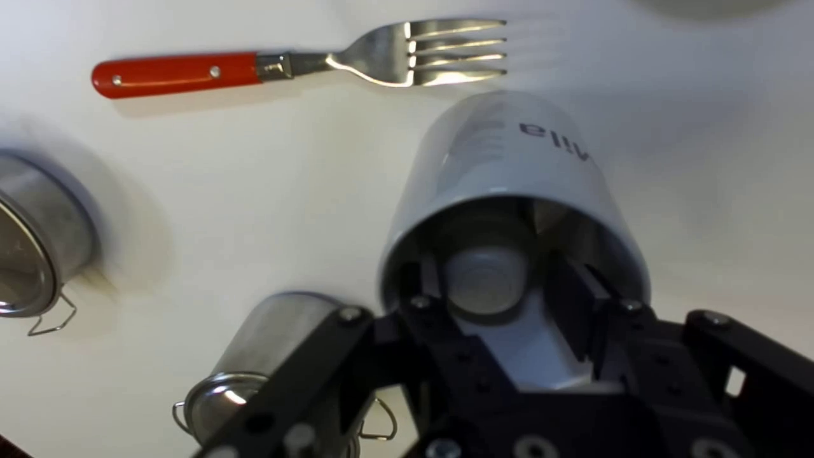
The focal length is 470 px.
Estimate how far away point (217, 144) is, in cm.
24.1
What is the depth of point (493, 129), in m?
0.169
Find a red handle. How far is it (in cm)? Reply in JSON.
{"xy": [173, 74], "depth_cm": 21.3}
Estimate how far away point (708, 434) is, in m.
0.075
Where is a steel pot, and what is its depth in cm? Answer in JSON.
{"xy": [46, 228], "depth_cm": 24.8}
